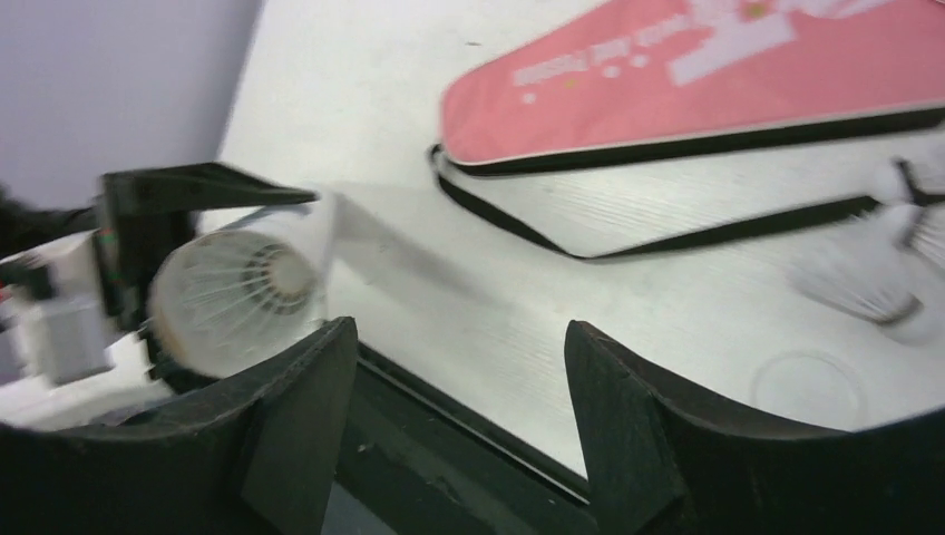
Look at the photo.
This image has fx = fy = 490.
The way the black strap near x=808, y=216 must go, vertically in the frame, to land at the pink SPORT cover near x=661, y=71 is up.
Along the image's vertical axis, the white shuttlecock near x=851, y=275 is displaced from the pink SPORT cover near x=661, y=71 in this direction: down.
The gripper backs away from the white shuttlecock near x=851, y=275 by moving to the left.
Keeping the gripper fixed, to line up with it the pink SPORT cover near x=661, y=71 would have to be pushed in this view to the left.
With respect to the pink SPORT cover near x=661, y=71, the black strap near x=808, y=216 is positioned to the right in the frame.
